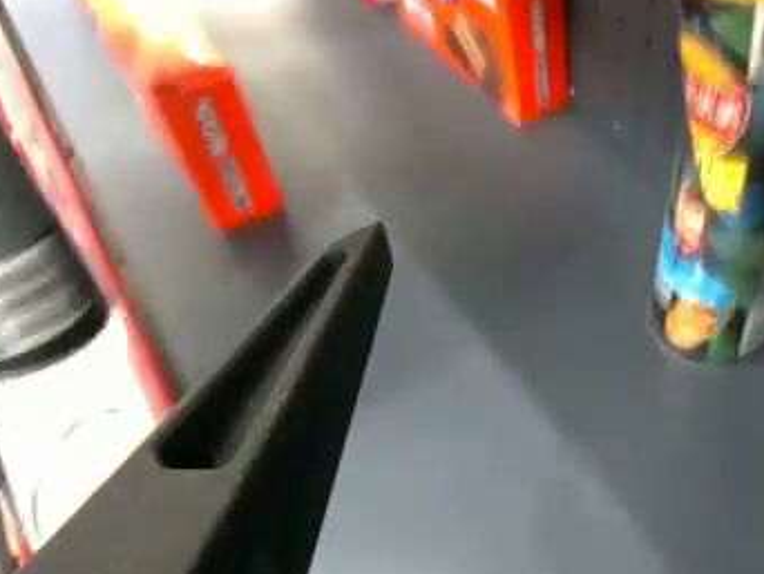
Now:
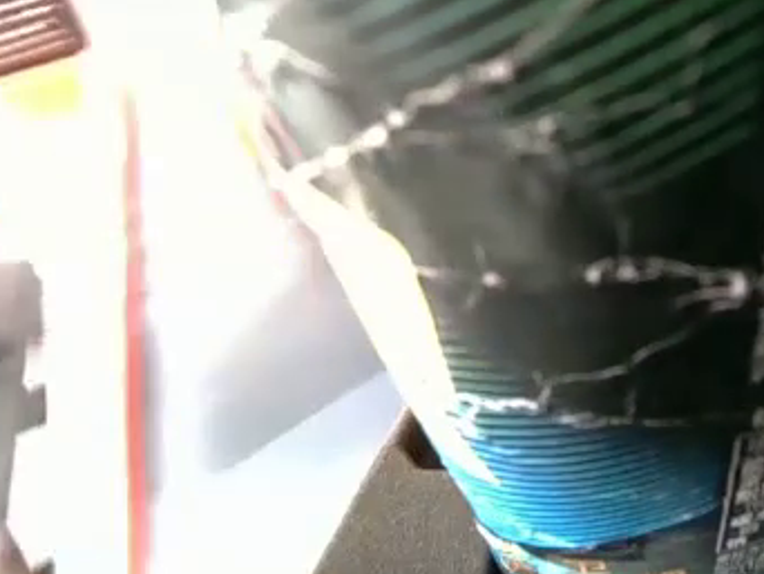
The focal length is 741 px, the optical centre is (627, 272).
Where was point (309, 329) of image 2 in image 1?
hidden
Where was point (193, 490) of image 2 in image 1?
hidden
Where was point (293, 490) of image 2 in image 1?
hidden
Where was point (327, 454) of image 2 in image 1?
hidden
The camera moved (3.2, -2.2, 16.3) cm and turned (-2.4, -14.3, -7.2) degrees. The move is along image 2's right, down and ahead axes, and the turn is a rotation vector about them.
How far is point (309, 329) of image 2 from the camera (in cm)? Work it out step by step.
Match in image 1: hidden, so can't triangulate
Depth ≈ 24.9 cm
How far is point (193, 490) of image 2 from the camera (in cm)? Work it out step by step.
Match in image 1: hidden, so can't triangulate
Depth ≈ 21.8 cm
